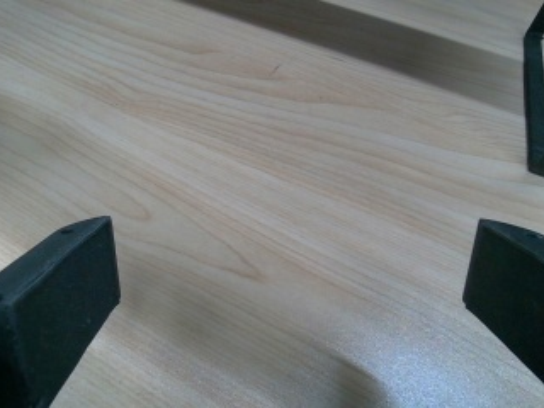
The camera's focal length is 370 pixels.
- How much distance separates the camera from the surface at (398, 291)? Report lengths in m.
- 0.096 m
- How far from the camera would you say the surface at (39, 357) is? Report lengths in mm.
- 44 mm
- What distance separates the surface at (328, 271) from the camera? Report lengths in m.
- 0.096 m
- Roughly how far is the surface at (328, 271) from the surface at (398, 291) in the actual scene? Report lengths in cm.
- 1.8 cm
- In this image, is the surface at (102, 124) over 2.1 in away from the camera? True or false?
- True
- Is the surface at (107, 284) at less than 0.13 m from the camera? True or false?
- True
